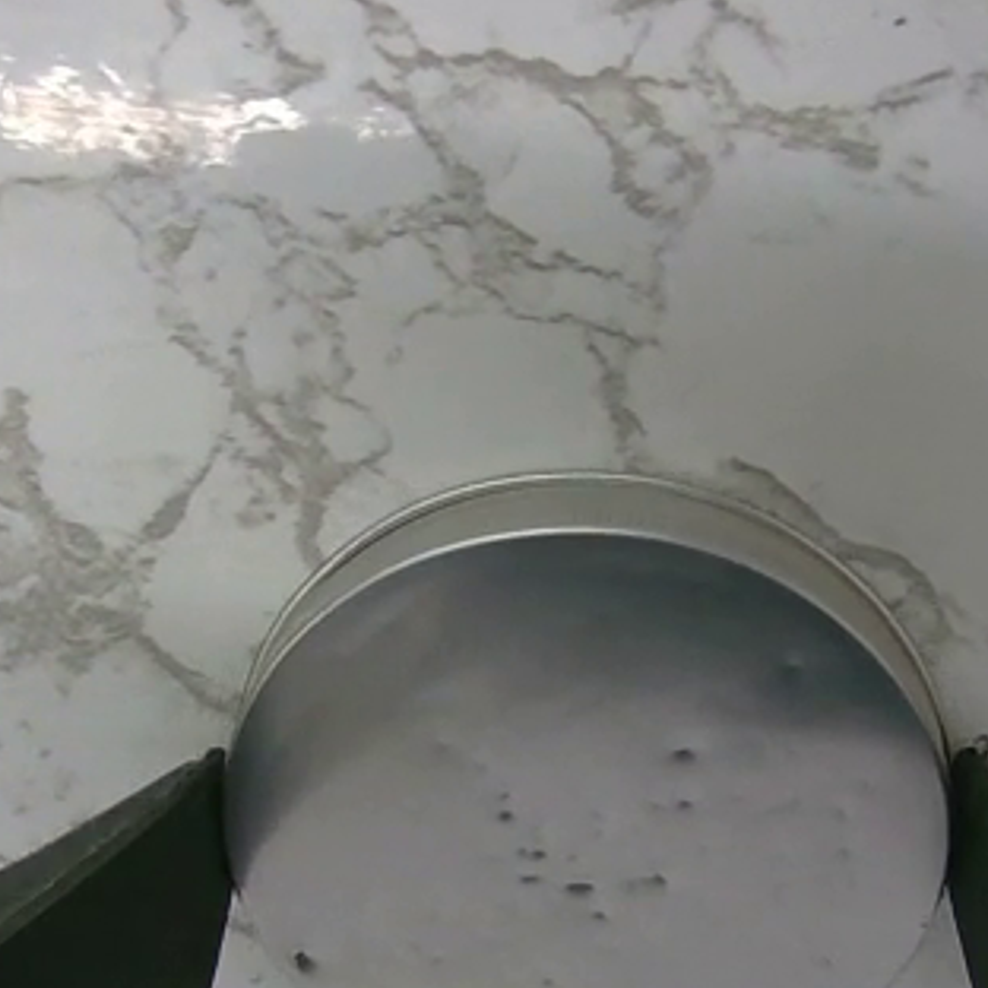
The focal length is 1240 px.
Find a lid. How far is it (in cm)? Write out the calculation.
Pixel: (587, 818)
Opposite edges: (235, 821), (942, 821)
Apparent size = 942 - 235 = 707 px
Actual size ≈ 8.1 cm
Depth = focal length × actual size / apparent size = 1240 × 8.1 / 707 = 14.2 cm
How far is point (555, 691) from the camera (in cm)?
13.2
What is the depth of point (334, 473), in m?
0.134
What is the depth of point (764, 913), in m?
0.146
